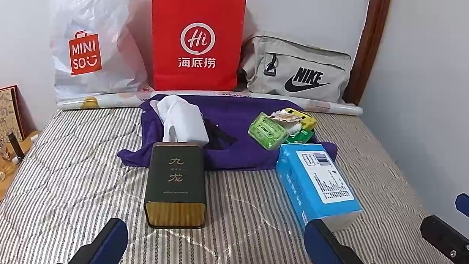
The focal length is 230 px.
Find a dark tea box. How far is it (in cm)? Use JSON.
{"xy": [174, 198], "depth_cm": 28.2}
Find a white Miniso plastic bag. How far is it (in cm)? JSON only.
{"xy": [94, 49], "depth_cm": 44.3}
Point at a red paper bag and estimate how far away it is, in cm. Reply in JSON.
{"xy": [197, 30], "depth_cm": 51.2}
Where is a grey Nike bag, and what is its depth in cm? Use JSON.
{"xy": [277, 64], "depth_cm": 58.6}
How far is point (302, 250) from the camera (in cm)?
30.8
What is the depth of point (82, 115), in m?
0.51
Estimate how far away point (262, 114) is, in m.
0.47
